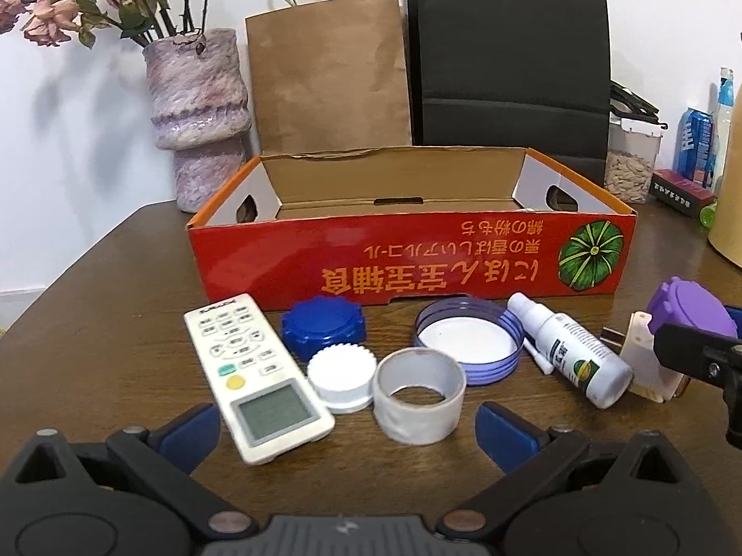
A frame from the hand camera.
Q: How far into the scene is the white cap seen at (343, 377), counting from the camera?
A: About 20.7 centimetres.
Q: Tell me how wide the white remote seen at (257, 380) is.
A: 4.9 centimetres or so.
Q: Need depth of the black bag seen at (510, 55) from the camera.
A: The camera is 38.1 centimetres from the black bag seen at (510, 55).
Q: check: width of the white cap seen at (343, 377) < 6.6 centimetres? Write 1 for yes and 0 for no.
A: 1
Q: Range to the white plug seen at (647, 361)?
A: Somewhere near 17.8 centimetres.
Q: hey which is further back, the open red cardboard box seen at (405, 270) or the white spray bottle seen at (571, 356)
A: The open red cardboard box is more distant.
